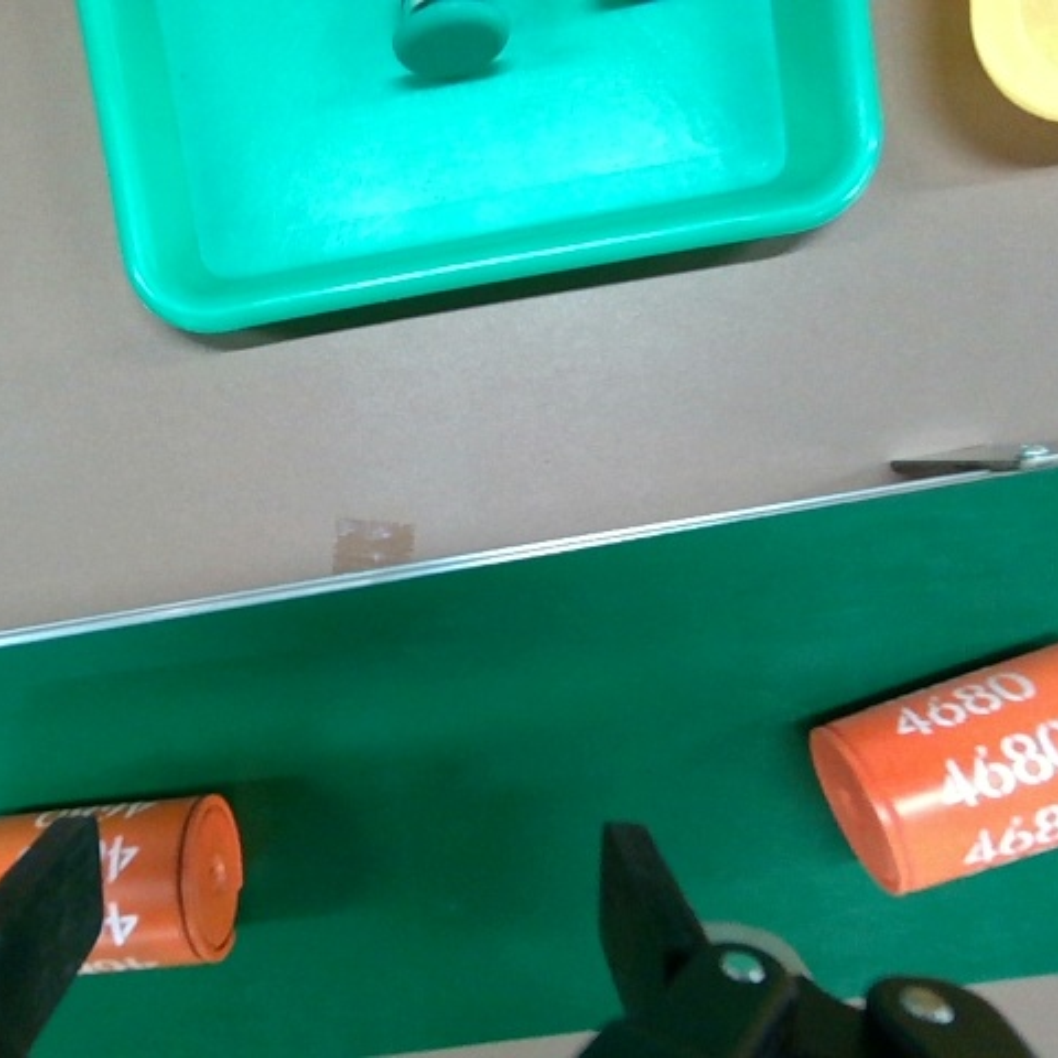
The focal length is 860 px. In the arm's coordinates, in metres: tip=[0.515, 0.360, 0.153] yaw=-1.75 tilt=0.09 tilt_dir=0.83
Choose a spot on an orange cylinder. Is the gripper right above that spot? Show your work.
Orange cylinder: at (975, 772)
Going straight down, the gripper lands at: (399, 712)
Offset right in the image: about 0.152 m
Offset up in the image: about -0.009 m
Image right, in the arm's axes = (cos(yaw), sin(yaw)) = (cos(-1.75), sin(-1.75)) = (-0.178, -0.984)
Image up, in the arm's axes = (-sin(yaw), cos(yaw)) = (0.984, -0.178)
Move = offset right * image right + offset up * image up = 0.152 * (-0.178, -0.984) + (-0.009) * (0.984, -0.178) = (-0.036, -0.148) m
New position = tip + move = (0.515, 0.360) + (-0.036, -0.148) = (0.479, 0.212) m
Distance to move = sqrt((-0.036)^2 + (-0.148)^2) = 0.152 m
Lined up (within 0.02 m)? 0.152 >= 0.02, so no
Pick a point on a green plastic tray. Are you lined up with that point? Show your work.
Green plastic tray: at (294, 177)
Going straight down, the gripper lands at: (399, 712)
Offset right in the image: about -0.040 m
Offset up in the image: about 0.179 m
Image right, in the arm's axes = (cos(yaw), sin(yaw)) = (cos(-1.75), sin(-1.75)) = (-0.178, -0.984)
Image up, in the arm's axes = (-sin(yaw), cos(yaw)) = (0.984, -0.178)
Move = offset right * image right + offset up * image up = -0.040 * (-0.178, -0.984) + 0.179 * (0.984, -0.178) = (0.183, 0.007) m
New position = tip + move = (0.515, 0.360) + (0.183, 0.007) = (0.698, 0.367) m
Distance to move = sqrt(0.183^2 + 0.007^2) = 0.183 m
Lined up (within 0.02 m)? 0.183 >= 0.02, so no
